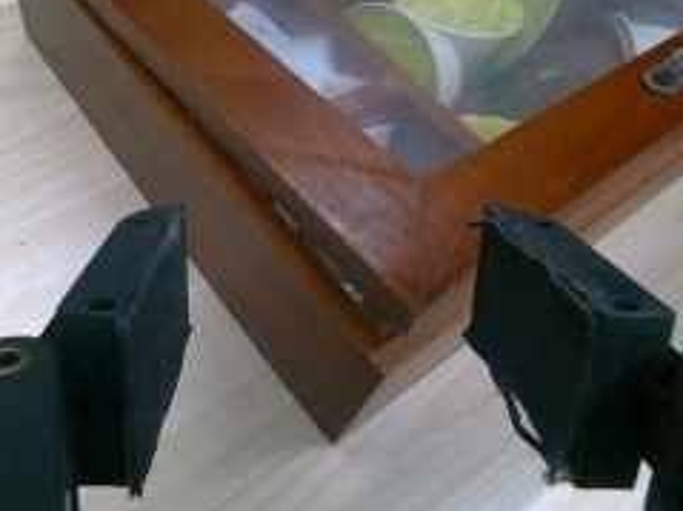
Going by depth from the camera, is pixel (x=15, y=241) the nearer one relative to pixel (x=187, y=109)? Answer yes or no.
No

Estimate the camera's range to pixel (x=307, y=4).
19.4 cm

Am I right that pixel (x=598, y=1) is closer to the camera than pixel (x=218, y=184), or not? Answer yes or no.
No

Of pixel (x=72, y=249) and pixel (x=292, y=244), which has the smaller depth?
Pixel (x=292, y=244)

